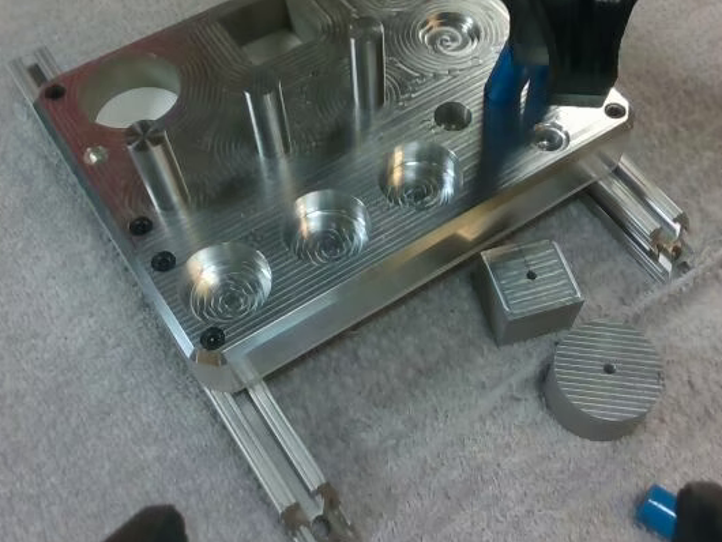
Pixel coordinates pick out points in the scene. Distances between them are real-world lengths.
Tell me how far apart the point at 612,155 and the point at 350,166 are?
135 mm

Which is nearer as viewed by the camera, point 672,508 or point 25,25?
point 672,508

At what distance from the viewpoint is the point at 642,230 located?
415 mm

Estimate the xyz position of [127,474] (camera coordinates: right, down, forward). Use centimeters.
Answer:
(-10.6, 9.3, 38.1)

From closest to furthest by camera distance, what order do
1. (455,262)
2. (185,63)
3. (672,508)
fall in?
(672,508), (455,262), (185,63)

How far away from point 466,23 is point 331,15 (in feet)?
0.23

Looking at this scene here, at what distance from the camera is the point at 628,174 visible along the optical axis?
43.0cm

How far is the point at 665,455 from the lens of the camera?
37.6 centimetres

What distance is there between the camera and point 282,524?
1.158 feet

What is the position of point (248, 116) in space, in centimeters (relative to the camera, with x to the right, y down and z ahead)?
(-5.5, -7.5, 41.2)

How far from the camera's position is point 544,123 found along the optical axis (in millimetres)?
404

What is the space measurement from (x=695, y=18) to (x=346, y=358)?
31.4cm

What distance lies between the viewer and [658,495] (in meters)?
0.35

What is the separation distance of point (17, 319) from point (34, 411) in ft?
0.17

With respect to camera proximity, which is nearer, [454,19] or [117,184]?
[117,184]

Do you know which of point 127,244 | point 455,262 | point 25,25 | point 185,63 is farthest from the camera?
point 25,25

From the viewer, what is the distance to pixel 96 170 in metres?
0.40

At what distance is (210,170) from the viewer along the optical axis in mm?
396

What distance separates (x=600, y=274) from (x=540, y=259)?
0.156 feet

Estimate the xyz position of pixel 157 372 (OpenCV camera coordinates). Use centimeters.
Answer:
(-9.8, 4.9, 40.7)

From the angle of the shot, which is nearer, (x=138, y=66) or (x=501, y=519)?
(x=501, y=519)

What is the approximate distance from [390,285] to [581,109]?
0.425ft

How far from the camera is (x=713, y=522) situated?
82mm
